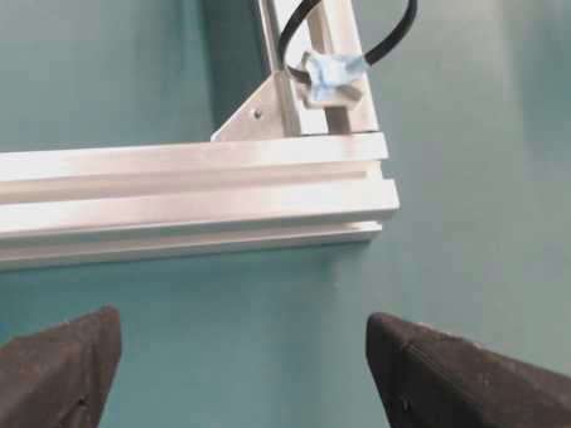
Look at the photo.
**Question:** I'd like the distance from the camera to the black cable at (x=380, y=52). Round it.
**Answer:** Maybe 0.27 metres.

